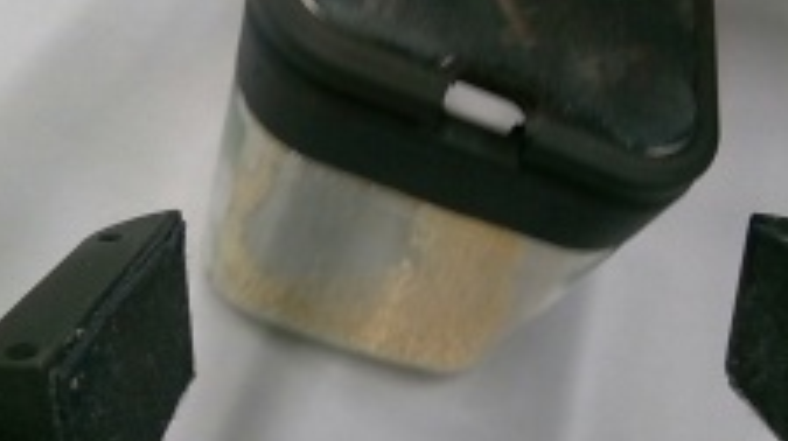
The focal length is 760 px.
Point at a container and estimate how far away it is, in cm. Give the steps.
Position in the image: (471, 124)
Edge pixels: (239, 62), (716, 140)
Size in pixels = sqrt((716 - 239)^2 + (140 - 62)^2) = 483 px
True size ≈ 7.2 cm
Distance from the camera = focal length * true size / size in pixels = 760 * 7.2 / 483 = 11.3 cm
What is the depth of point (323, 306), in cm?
15.4
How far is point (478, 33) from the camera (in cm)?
10.9
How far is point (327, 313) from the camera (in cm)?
15.6
